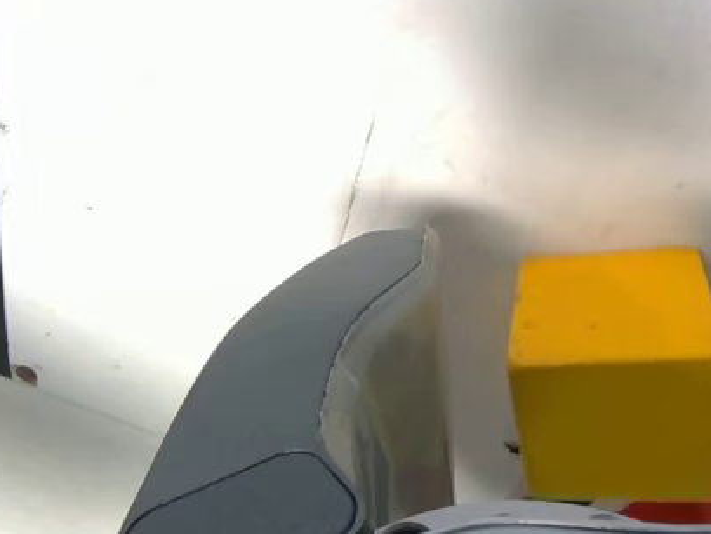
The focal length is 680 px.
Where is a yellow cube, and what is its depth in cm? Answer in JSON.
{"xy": [617, 357], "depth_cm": 12.6}
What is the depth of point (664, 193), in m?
0.148
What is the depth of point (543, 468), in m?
0.142
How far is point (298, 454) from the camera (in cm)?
7.5
